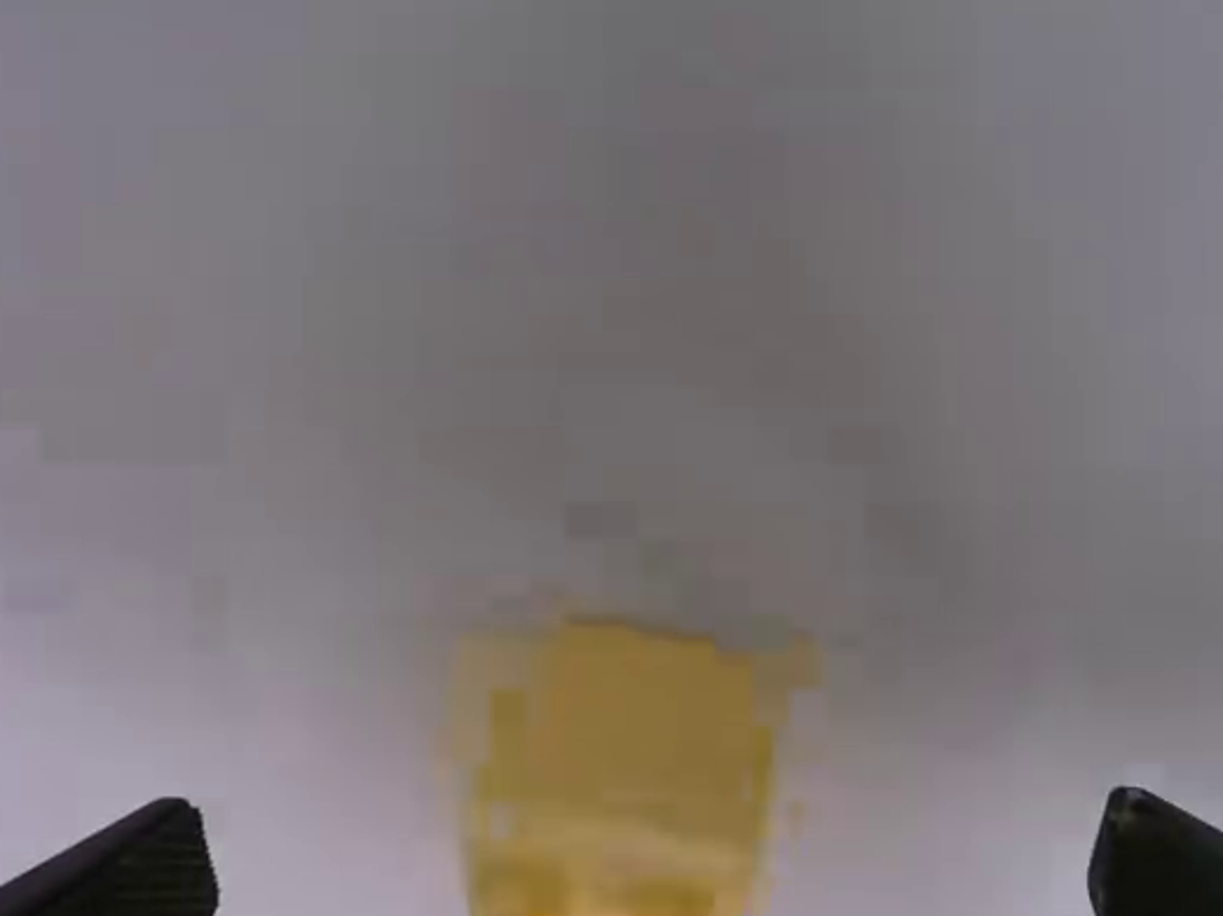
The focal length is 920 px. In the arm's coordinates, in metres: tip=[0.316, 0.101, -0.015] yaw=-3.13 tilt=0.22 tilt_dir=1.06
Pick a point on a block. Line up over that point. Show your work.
Block: pixel (629, 785)
Going straight down, the gripper lands at: (665, 716)
Error right in the picture ~ -0.004 m
Error up in the picture ~ -0.006 m
Picture right, in the arm's axes = (cos(yaw), sin(yaw)) = (cos(-3.13), sin(-3.13)) = (-1.000, -0.012)
Picture up, in the arm's axes = (-sin(yaw), cos(yaw)) = (0.012, -1.000)
Move = error right * picture right + error up * picture up = -0.004 * (-1.000, -0.012) + (-0.006) * (0.012, -1.000) = (0.004, 0.006) m
Target = tip + move = (0.316, 0.101) + (0.004, 0.006) = (0.320, 0.107) m
Distance to move = sqrt(0.004**2 + 0.006**2) = 0.007 m
Lined up before moving (within 0.02 m)? 0.007 < 0.02, so yes
